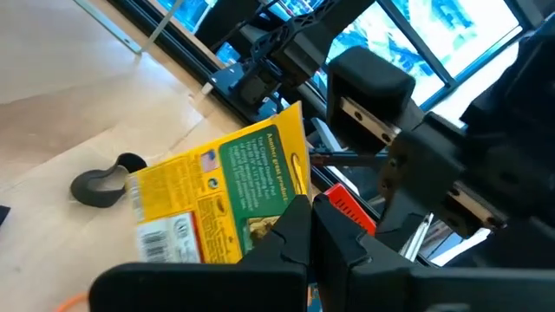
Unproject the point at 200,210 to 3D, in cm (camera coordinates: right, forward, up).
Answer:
(-3.6, 12.7, -2.3)

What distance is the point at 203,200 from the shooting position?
0.415 feet

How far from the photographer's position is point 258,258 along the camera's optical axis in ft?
0.198

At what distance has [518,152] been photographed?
0.107 metres

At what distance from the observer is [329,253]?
7.5cm

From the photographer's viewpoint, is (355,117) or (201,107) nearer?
(355,117)

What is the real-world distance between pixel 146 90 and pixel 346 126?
249 mm

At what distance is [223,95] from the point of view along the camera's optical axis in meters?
0.420

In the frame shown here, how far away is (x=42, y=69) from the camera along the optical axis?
22.7 centimetres

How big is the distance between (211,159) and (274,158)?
0.030 metres

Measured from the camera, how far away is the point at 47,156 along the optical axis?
0.181m

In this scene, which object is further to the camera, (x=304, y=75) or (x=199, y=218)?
(x=304, y=75)

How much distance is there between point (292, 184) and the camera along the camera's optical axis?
113mm

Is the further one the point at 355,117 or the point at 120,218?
the point at 120,218

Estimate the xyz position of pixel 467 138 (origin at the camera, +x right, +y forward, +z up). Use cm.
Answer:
(8.1, 11.9, 0.9)

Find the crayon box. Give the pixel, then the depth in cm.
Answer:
(217, 201), 12.4 cm

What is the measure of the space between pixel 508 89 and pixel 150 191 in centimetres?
16.1

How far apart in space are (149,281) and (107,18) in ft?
1.384

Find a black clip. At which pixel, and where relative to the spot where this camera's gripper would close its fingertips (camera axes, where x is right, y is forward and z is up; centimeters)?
[107, 180], offset (-13.4, 9.0, 0.4)
